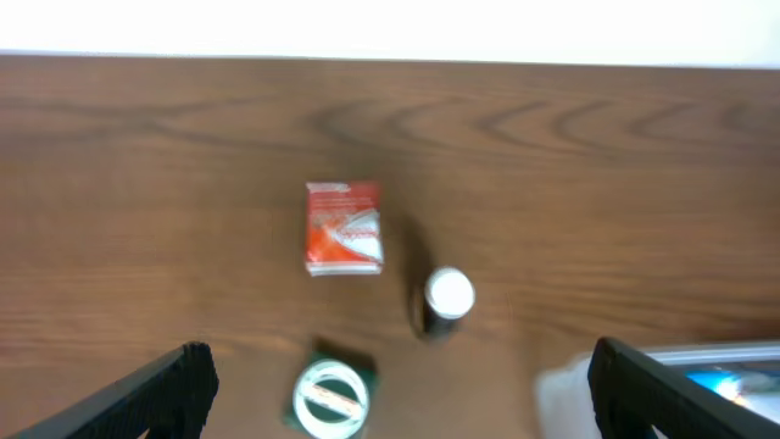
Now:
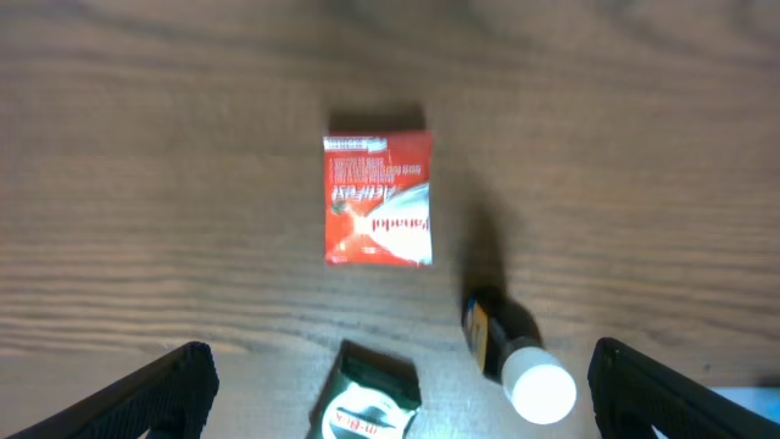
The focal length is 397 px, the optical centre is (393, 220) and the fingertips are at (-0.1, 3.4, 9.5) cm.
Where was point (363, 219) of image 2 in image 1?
[334, 232]
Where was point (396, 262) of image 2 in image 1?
[357, 263]
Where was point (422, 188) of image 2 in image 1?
[374, 214]
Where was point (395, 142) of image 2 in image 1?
[354, 185]
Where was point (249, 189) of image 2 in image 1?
[252, 229]
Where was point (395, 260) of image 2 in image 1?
[356, 259]
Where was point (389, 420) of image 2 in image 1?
[358, 395]
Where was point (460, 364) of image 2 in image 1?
[409, 352]
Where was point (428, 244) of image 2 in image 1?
[380, 250]
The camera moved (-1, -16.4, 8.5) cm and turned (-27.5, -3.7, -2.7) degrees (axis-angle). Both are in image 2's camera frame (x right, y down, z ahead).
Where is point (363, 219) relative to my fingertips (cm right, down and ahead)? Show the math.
Same point in image 1: (334, 232)
Lens distortion: small
Corrected for the turn = (334, 232) rotated by (27.5, 3.7, 2.7) degrees = (360, 26)
Parallax in y = 26 - 219 = -193 px
Pixels from centre = 26 - 220 = -194 px
Depth = (focal length · move down - pixels from centre · move ahead) / parallax = (397 · (-16.4) - (-194) · 8.5) / (-193) = (-6510.8 - (-1649)) / (-193) = -4861.8 / (-193) = 25.2 cm
Right of the camera = (x - centre x) · depth / focal length = (363 - 393) · 25.2 / 397 = -1.9 cm
Down from the camera = (y - centre y) · depth / focal length = (219 - 220) · 25.2 / 397 = -0.1 cm
Offset = (right, down, depth) - fingertips = (-1.9, -0.1, 25.2) - (-0.1, 3.4, 9.5) = (-1.8, -3.5, 15.7) cm
Would the fingertips close on that exact spot? no
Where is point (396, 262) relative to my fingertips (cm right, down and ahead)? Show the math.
Same point in image 1: (357, 263)
Lens distortion: small
Corrected for the turn = (357, 263) rotated by (27.5, 3.7, 2.7) degrees = (384, 64)
Parallax in y = 64 - 262 = -198 px
Pixels from centre = 64 - 220 = -156 px
Depth = (focal length · move down - pixels from centre · move ahead) / parallax = (397 · (-16.4) - (-156) · 8.5) / (-198) = (-6510.8 - (-1326)) / (-198) = -5184.8 / (-198) = 26.2 cm
Right of the camera = (x - centre x) · depth / focal length = (396 - 393) · 26.2 / 397 = 0.2 cm
Down from the camera = (y - centre y) · depth / focal length = (262 - 220) · 26.2 / 397 = 2.8 cm
Offset = (right, down, depth) - fingertips = (0.2, 2.8, 26.2) - (-0.1, 3.4, 9.5) = (0.3, -0.6, 16.7) cm
Would the fingertips close on that exact spot? no
